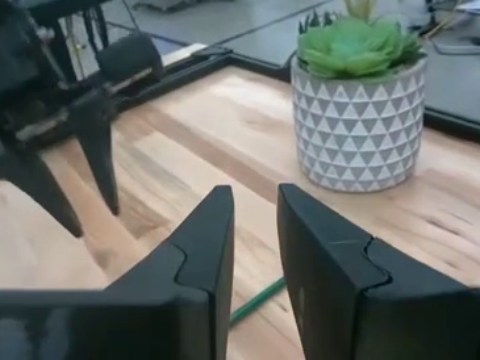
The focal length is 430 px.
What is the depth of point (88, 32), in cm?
163.4
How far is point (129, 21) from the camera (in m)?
4.457
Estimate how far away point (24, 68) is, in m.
0.241
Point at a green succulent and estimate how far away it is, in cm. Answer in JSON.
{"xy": [354, 45], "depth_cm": 39.4}
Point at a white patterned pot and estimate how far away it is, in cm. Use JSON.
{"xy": [358, 116], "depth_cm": 39.5}
